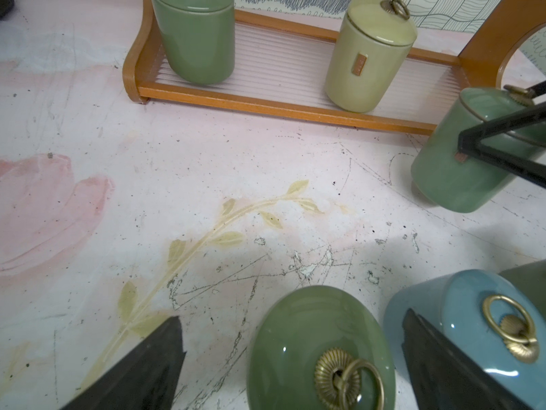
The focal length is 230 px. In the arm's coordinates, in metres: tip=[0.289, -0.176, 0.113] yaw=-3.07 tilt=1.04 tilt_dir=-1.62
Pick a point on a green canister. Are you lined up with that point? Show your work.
Green canister: at (311, 330)
Where the gripper would land if lowered vertically: (287, 333)
Gap right in the picture ≈ 0.012 m
Gap up in the picture ≈ 0.000 m
Picture right, in the arm's axes = (cos(yaw), sin(yaw)) = (cos(-3.07), sin(-3.07)) = (-0.997, -0.072)
Picture up, in the arm's axes = (-sin(yaw), cos(yaw)) = (0.072, -0.997)
Move = gap right × picture right + gap up × picture up = 0.012 × (-0.997, -0.072) + 0.000 × (0.072, -0.997) = (-0.012, -0.001) m
Target = tip + move = (0.289, -0.176) + (-0.012, -0.001) = (0.277, -0.177) m
Distance to move = √((-0.012)² + (-0.001)²) = 0.012 m
Lined up (within 0.02 m)? 0.012 < 0.02, so yes
